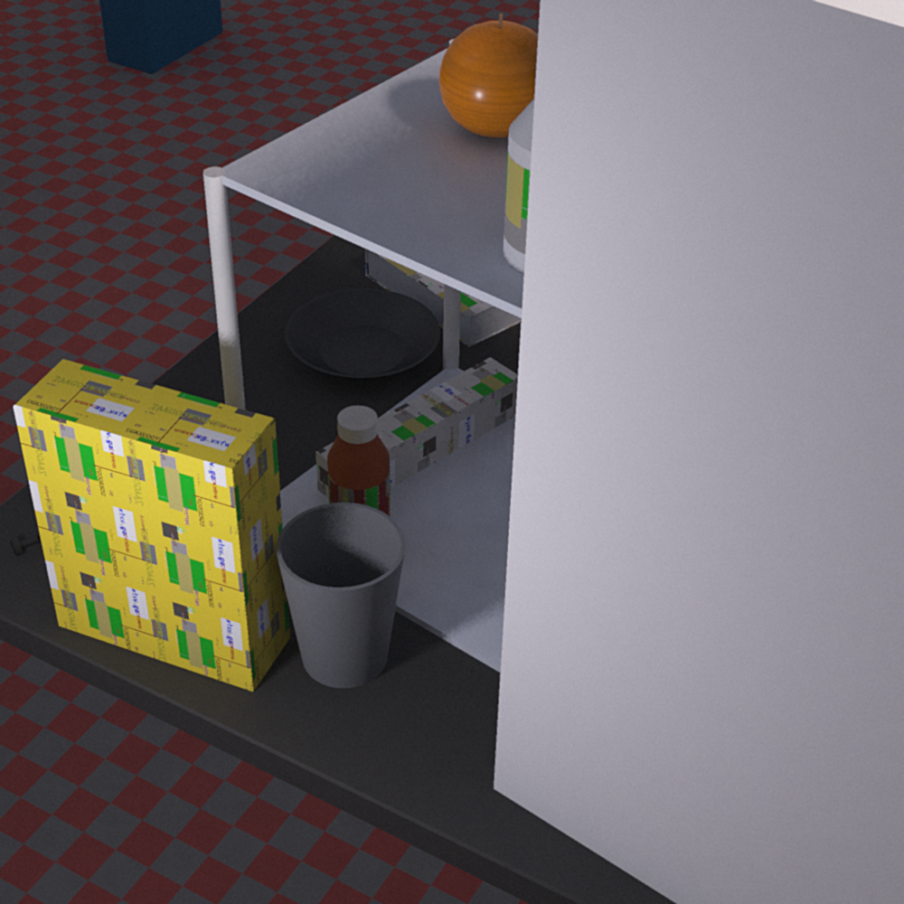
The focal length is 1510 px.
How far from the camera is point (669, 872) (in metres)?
0.959

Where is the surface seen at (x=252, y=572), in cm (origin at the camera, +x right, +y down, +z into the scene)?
(-13.7, 8.3, 104.2)

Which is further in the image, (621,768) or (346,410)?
(346,410)

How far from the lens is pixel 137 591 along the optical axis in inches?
42.64

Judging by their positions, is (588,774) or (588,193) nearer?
(588,193)

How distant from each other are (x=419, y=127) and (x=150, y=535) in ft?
1.142

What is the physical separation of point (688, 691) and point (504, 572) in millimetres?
350

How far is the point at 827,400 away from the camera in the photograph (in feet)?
2.274

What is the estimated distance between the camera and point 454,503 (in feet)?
4.119

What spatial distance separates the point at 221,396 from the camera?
1.373 metres

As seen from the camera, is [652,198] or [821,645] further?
[821,645]

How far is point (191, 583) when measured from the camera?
3.456ft

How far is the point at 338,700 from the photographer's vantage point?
1.097 metres

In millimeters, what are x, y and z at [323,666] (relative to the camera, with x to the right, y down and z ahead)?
(-93, 155, 1092)

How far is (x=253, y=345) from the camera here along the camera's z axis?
1.434m

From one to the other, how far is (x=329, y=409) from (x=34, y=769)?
1.104m

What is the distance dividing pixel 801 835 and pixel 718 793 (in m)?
0.054
